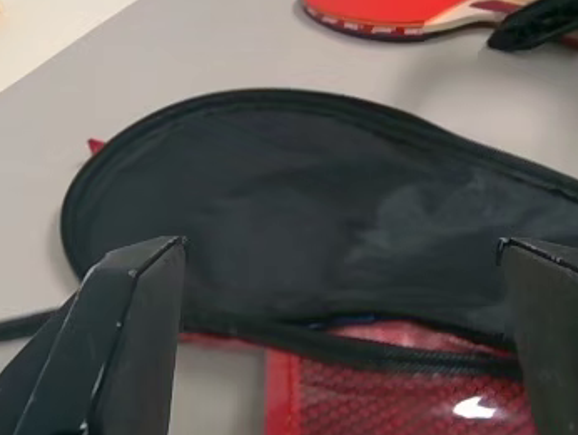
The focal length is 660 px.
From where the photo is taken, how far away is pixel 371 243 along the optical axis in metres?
0.294

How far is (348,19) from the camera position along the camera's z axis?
1.725ft

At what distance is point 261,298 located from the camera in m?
0.272

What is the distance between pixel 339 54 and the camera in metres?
0.499

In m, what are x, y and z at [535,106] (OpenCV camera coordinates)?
(0.148, -0.067, 0.397)

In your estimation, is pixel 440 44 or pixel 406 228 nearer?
pixel 406 228

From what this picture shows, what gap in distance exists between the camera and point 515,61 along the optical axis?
44.8cm

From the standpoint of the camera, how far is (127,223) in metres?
0.330

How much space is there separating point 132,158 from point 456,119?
0.192 meters

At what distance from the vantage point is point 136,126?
39.9 cm

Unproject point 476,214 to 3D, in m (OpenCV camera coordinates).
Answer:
(0.086, -0.001, 0.304)

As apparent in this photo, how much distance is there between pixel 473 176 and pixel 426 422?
0.149 meters

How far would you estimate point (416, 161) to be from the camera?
342mm

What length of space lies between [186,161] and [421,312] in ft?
0.564

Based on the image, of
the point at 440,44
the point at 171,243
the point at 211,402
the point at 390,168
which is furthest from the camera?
the point at 440,44

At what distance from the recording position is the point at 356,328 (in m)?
0.252

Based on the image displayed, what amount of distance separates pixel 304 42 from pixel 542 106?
0.668 ft

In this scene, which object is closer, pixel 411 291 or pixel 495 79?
pixel 411 291

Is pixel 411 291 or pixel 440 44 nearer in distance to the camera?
pixel 411 291

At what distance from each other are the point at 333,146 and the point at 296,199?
0.166 ft

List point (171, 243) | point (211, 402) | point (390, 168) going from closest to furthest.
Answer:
point (171, 243)
point (211, 402)
point (390, 168)

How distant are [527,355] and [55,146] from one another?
1.281 feet

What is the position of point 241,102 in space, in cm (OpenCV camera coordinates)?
(-2.9, -7.2, 41.5)
